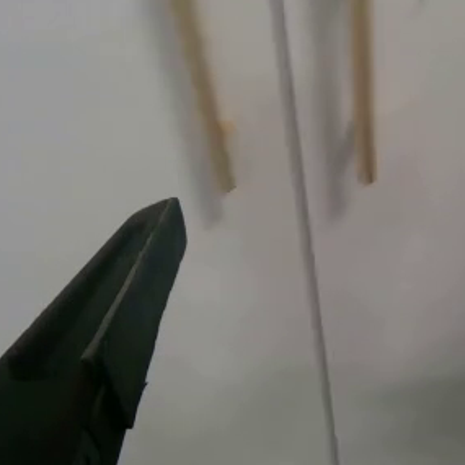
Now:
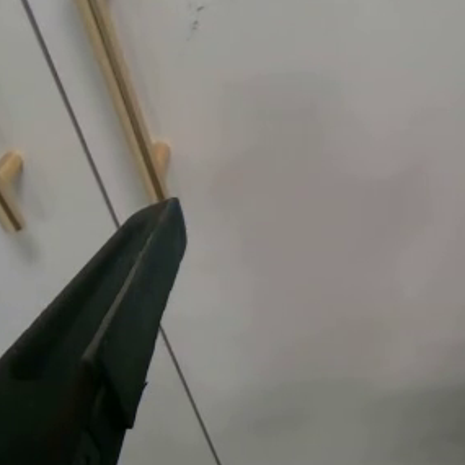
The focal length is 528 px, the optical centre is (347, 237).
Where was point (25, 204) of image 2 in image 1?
[251, 163]
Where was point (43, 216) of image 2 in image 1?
[264, 174]
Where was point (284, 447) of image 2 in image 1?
[406, 414]
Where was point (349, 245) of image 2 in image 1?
out of view
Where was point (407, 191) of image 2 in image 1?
out of view
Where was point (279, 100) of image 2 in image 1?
out of view
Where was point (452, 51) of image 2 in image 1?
out of view
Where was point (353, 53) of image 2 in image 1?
out of view
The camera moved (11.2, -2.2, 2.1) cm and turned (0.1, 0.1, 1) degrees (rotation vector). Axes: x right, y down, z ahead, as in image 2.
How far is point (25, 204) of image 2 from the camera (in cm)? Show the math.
In image 1: (251, 163)
Lens distortion: too large to triangulate
Depth by eye ≈ 26.7 cm
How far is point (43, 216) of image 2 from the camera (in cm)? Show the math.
In image 1: (264, 174)
Lens distortion: small
Corrected for the turn = (264, 174) rotated by (-0.1, -0.1, -1) degrees = (262, 176)
Disparity in x = 262 − 43 = 219 px
Pixels from centre = 262 − 347 = -85 px
Depth = (focal length × move right − pixels from centre × move ahead) ÷ disparity = (528 × 11.2 − (-85) × 2.1) ÷ 219 = (5913.6 − (-178.5)) ÷ 219 = 6092.1 ÷ 219 = 27.8 cm
